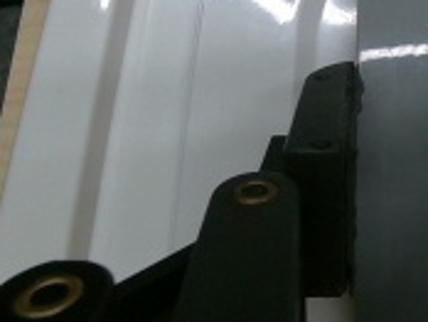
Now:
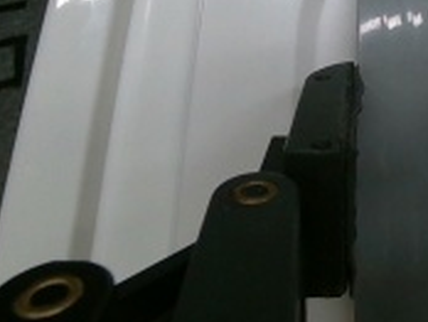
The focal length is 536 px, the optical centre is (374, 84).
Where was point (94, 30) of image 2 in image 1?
moved
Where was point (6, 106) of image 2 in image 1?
hidden
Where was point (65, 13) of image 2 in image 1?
moved
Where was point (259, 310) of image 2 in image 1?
on the gripper
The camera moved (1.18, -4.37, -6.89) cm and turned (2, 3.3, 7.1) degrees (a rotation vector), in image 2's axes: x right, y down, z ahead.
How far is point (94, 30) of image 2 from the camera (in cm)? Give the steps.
Same point in image 1: it moved, so can't triangulate
Estimated depth ≈ 11.5 cm
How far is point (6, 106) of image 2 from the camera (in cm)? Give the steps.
Same point in image 1: hidden, so can't triangulate
Estimated depth ≈ 100.4 cm
